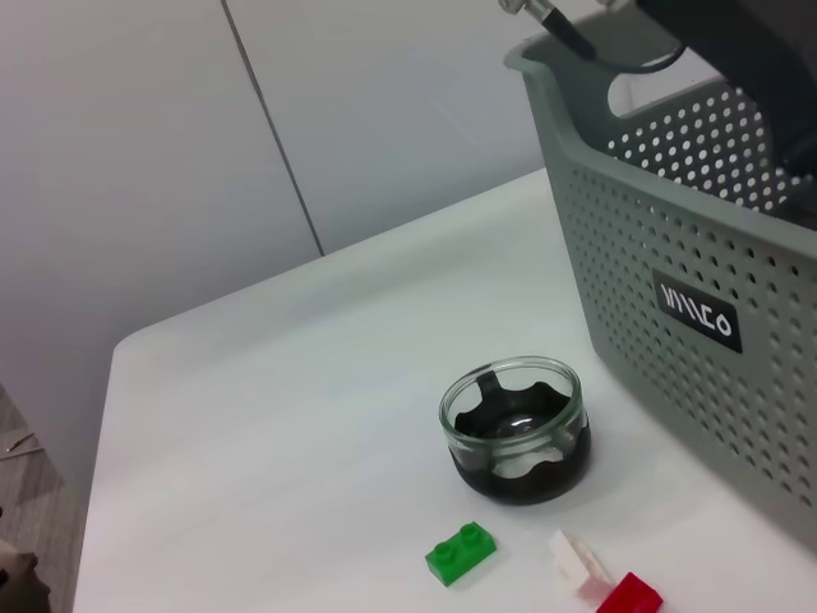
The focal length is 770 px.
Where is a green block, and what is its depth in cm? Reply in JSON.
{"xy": [455, 556], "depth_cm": 36.8}
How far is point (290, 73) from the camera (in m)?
0.741
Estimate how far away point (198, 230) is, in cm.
78.1
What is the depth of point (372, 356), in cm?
57.5
